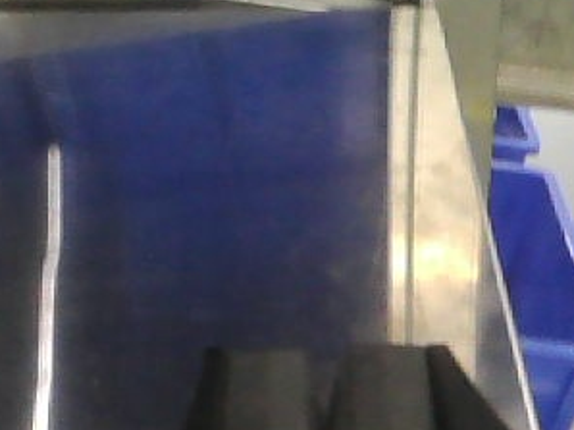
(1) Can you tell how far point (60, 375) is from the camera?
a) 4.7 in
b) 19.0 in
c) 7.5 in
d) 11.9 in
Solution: d
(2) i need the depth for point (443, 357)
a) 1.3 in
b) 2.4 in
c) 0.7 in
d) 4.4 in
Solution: d
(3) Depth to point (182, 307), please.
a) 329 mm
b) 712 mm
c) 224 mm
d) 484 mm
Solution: a
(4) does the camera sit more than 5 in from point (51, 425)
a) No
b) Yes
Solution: b
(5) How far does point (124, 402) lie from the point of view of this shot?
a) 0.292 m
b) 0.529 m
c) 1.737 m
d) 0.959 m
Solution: a
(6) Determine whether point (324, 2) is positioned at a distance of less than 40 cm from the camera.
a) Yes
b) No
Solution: b
